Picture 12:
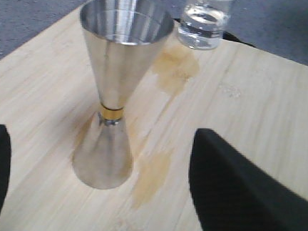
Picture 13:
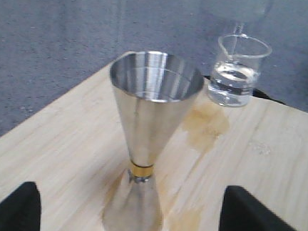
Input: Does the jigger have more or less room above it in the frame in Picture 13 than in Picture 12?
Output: more
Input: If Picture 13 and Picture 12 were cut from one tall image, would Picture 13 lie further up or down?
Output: up
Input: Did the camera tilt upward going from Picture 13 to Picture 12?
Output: no
